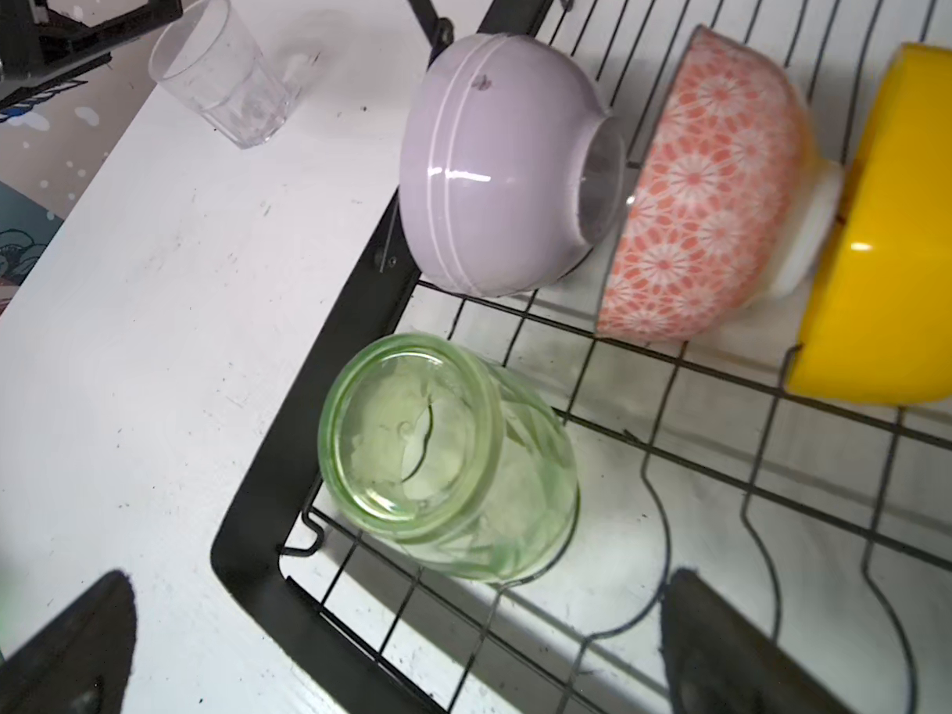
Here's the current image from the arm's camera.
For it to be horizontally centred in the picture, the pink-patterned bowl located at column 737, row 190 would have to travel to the left.
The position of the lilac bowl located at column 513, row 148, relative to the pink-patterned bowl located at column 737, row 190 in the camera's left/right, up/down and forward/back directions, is 5.9cm to the left, 2.3cm up and 4.1cm forward.
